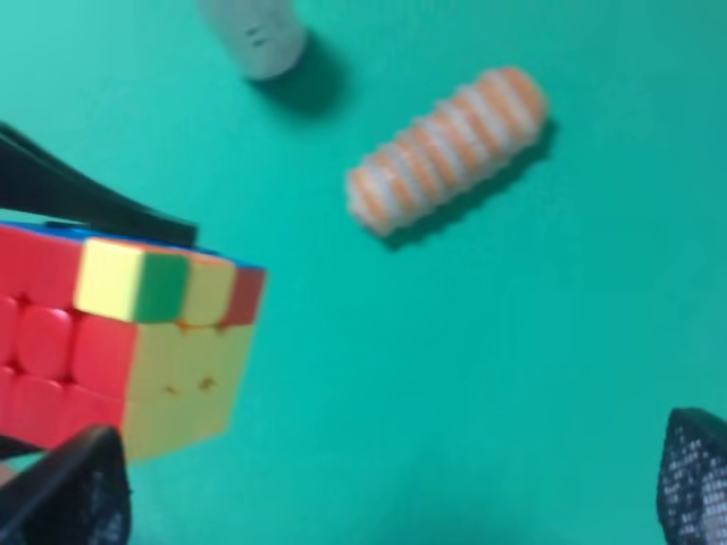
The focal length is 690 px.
Depth reading at the small pale can at (256, 34) in meters?
=> 0.495
whats closer to the camera the point at (102, 67) or the point at (627, 112)
=> point at (627, 112)
Is the point at (201, 292) nearer the camera than the point at (369, 437), or is it the reverse?
=> point at (201, 292)
What's the range from the camera to the ribbed orange roll at (449, 149) in meters?
=> 0.461
What's the camera's distance to the point at (40, 325) in meters?
=> 0.193
How distant is the point at (640, 520) from the small pale can at (256, 34) in meters?
=> 0.406
Checking: how far is the ribbed orange roll at (449, 149) from the point at (282, 454) in meters?
=> 0.234
How far from the camera would you say the point at (282, 454) is in meters?
=> 0.468
